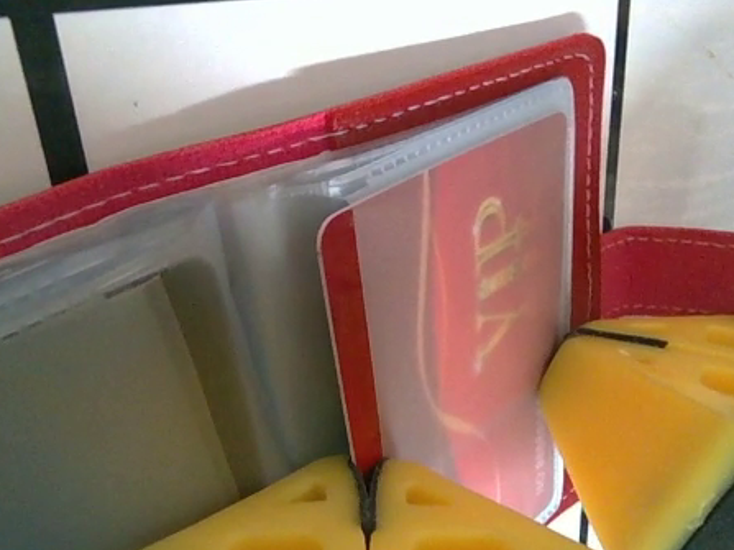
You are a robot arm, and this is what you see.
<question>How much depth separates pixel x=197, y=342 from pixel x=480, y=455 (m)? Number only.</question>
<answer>0.038</answer>
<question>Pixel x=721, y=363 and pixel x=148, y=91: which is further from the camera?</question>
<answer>pixel x=721, y=363</answer>
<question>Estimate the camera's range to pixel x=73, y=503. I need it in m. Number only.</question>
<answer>0.071</answer>
